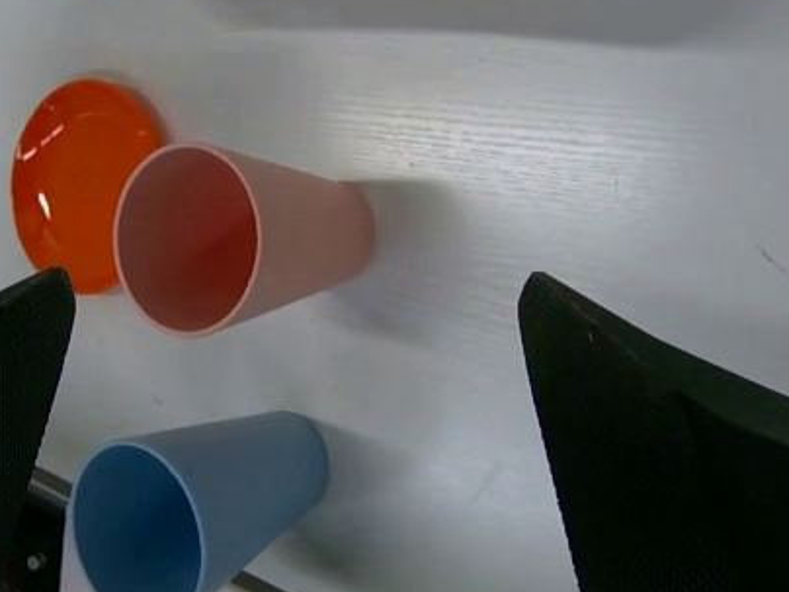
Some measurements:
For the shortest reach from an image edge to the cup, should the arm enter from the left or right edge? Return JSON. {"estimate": "left"}
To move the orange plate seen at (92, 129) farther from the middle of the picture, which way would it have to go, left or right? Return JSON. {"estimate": "left"}
